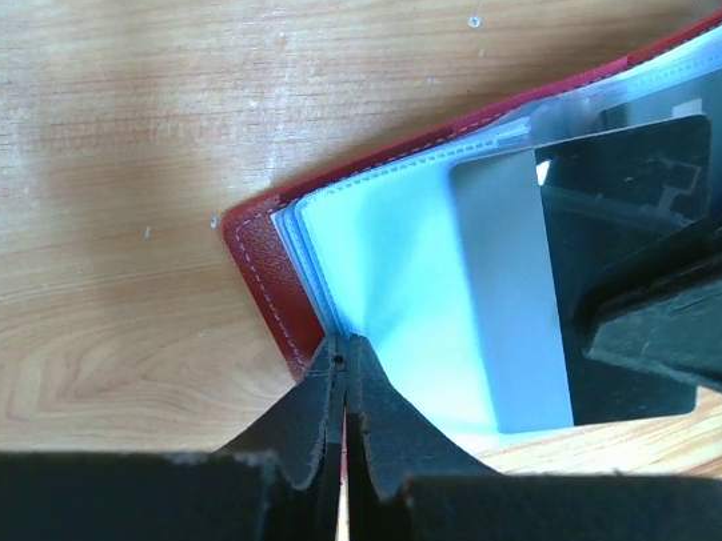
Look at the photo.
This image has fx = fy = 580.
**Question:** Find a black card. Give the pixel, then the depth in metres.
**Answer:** [627, 195], 0.134 m

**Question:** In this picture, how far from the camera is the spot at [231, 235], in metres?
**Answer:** 0.130 m.

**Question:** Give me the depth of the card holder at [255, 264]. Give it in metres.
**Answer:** 0.135 m.

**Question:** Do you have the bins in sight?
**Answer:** No.

